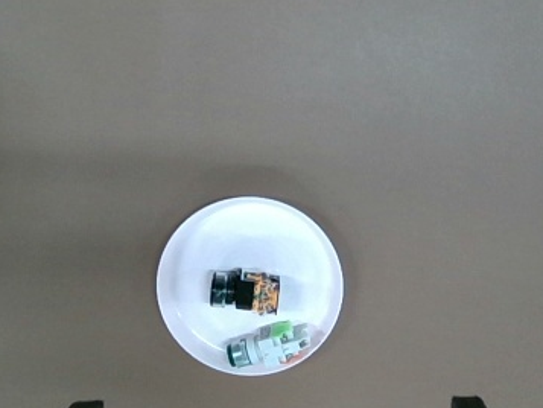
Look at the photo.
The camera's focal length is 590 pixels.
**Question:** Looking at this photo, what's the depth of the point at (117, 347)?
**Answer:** 62.1cm.

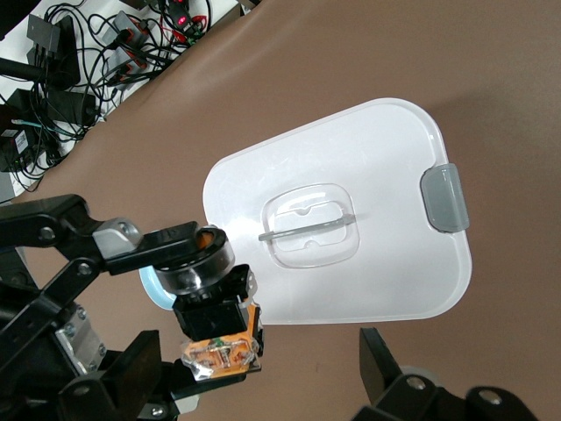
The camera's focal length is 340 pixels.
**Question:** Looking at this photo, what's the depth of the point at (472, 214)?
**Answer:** 44.8cm.

